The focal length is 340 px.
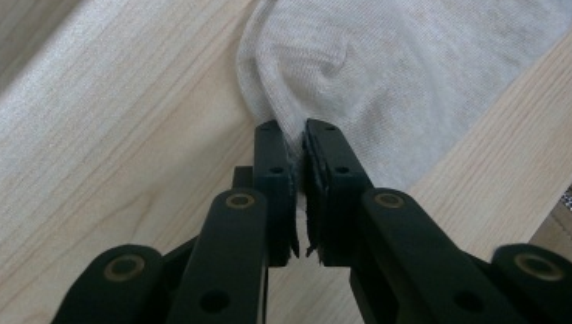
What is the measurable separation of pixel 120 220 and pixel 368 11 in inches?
4.13

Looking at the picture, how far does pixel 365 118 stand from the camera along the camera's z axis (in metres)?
0.103

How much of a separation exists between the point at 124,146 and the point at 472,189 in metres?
0.124

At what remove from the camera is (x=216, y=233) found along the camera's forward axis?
0.210ft

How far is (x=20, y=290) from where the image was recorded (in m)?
0.097

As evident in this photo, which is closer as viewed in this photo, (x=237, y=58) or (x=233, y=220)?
(x=233, y=220)

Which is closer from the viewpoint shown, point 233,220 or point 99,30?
point 233,220

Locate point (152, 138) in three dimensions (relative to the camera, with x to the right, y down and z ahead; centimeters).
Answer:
(-4.1, -0.7, 10.2)

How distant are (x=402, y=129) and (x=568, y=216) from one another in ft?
0.424

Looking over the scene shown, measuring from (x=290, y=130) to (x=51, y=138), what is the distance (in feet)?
0.230

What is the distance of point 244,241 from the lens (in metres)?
0.063

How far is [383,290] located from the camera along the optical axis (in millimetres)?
71

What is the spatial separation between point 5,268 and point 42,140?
0.040m

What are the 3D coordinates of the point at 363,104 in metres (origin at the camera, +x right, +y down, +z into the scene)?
(0.023, -0.017, 0.102)

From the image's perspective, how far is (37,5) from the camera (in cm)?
9.1

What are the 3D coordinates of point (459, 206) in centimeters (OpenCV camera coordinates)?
(6.5, 1.7, 13.0)

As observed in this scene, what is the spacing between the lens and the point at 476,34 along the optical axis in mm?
124

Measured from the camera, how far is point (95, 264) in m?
0.059

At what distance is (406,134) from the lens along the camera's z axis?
0.107 meters

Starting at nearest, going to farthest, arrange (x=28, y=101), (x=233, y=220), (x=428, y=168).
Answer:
(x=233, y=220) < (x=28, y=101) < (x=428, y=168)

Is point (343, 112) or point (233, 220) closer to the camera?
point (233, 220)

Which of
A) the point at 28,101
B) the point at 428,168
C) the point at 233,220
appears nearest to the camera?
the point at 233,220

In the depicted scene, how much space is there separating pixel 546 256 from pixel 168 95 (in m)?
0.099
